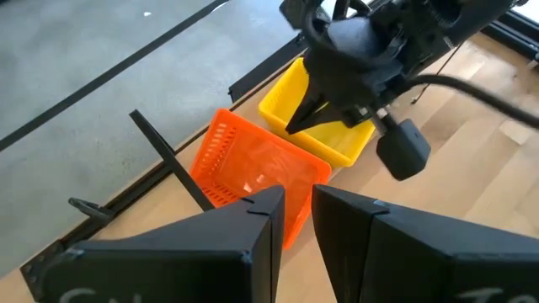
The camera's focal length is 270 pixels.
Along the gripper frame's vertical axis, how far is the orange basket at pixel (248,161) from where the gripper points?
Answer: Down: 95mm.
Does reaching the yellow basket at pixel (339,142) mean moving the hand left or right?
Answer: Right.
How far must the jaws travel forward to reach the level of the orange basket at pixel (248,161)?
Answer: About 289mm.
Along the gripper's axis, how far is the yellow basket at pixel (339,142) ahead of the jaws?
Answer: About 320mm.
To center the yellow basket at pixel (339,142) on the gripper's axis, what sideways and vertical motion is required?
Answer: Right: 97mm, then down: 76mm.
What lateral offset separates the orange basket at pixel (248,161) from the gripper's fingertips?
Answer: Left: 48mm.
